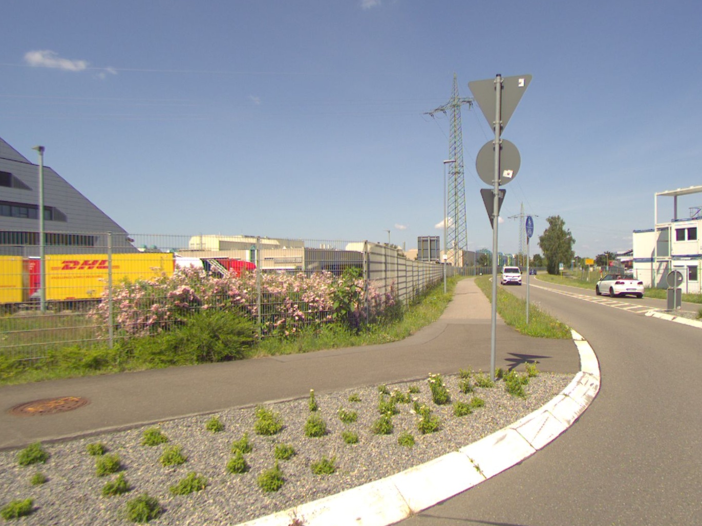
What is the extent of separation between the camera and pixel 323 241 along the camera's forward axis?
34.3 ft

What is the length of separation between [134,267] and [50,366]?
30171mm

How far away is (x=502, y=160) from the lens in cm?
658

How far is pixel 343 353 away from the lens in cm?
881

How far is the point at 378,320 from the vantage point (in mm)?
11964

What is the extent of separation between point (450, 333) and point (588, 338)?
9.88ft

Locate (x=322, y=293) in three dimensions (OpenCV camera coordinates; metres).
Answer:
(-0.59, 0.62, 10.66)

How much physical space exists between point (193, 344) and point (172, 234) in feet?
6.13

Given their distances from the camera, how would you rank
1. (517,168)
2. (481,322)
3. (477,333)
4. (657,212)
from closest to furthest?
(517,168) → (477,333) → (481,322) → (657,212)

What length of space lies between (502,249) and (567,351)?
12.7 ft

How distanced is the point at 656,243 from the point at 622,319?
122ft

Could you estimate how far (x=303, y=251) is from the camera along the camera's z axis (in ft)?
33.1

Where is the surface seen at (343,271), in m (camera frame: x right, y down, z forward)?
(-0.15, 0.18, 10.88)

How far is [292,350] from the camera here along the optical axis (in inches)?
359

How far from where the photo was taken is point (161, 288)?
30.6 feet

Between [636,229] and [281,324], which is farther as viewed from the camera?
[636,229]

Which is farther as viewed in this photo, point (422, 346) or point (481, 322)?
point (481, 322)

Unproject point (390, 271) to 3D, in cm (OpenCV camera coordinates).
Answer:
(114, 23, 1450)

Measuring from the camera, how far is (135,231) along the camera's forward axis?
8.57 meters

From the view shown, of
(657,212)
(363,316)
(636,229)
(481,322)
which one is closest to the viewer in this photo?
(363,316)

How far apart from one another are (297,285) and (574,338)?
650 cm

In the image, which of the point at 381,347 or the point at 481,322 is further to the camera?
the point at 481,322

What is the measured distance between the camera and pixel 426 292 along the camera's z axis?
87.2 feet
